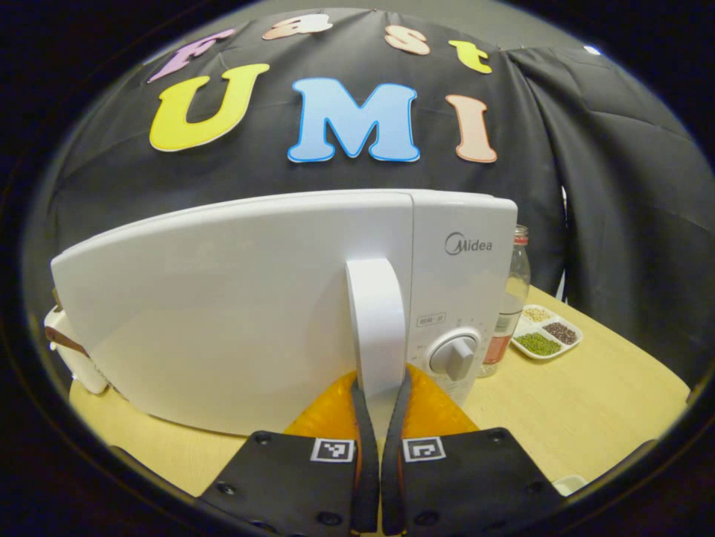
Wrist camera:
How far is the microwave handle at pixel (374, 321) from where the picture was taken, in inches? approx. 3.9in
How far is the surface at (353, 107) from where the picture was taken, in inches? approx. 20.4in
How far is the surface at (501, 268) from where the picture was taken, in inches? approx. 5.2in
How far is the surface at (270, 375) from where the picture was taken, in inches? approx. 5.2in
How far is the surface at (341, 359) from where the picture was taken, in inches? approx. 5.3in
How far is the surface at (319, 227) from where the picture was taken, in inches? approx. 4.2in
